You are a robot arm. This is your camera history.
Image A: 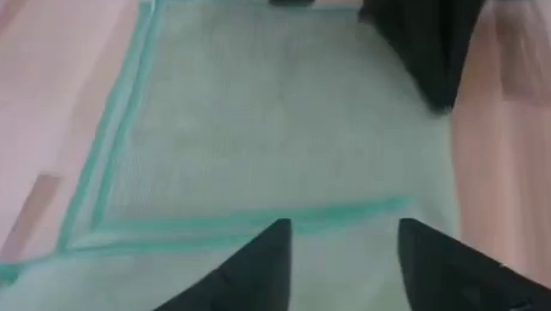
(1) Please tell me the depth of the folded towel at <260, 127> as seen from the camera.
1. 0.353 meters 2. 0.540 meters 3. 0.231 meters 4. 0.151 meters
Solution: 3
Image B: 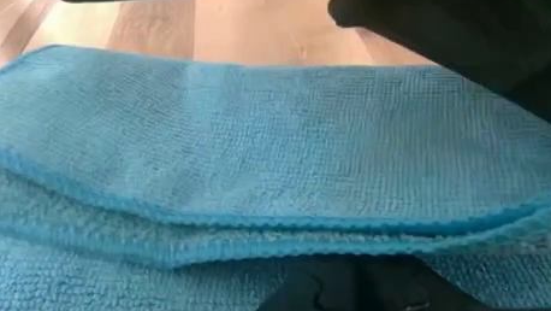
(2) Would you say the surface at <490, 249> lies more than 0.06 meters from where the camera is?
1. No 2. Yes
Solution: 2
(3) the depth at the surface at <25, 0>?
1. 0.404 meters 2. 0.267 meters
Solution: 2
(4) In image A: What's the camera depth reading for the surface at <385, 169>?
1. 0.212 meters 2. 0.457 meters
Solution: 1
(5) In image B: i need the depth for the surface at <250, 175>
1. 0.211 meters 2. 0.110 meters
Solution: 2
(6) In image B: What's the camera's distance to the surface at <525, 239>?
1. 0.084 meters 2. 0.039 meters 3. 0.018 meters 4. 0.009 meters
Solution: 1
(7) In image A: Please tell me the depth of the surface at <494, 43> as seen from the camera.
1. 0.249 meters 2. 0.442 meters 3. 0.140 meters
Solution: 1
